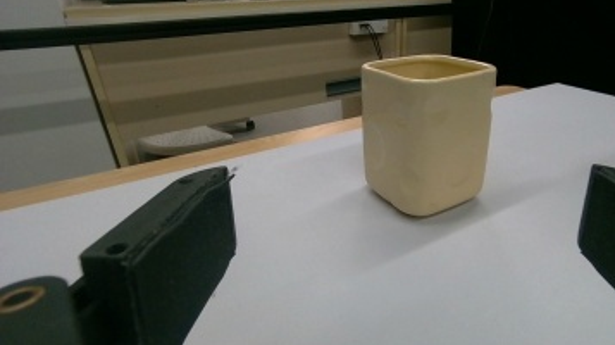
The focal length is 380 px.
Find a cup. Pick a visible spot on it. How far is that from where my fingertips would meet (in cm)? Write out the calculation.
Where the fingertips would meet: at (397, 183), depth ≈ 11.4 cm
Cup: at (428, 133), depth ≈ 25.5 cm
Forward = object depth - fingertip depth = 25.5 - 11.4 = 14.1 cm
Right of the fingertips ≈ 3.3 cm
Down from the fingertips ≈ -2.5 cm
Straight-line distance = sqrt(forward^2 + right^2 + down^2) = sqrt(14.1^2 + 3.3^2 + (-2.5)^2) = 14.7 cm
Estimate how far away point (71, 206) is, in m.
0.32
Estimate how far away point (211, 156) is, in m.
0.46
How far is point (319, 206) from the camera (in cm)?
31.5
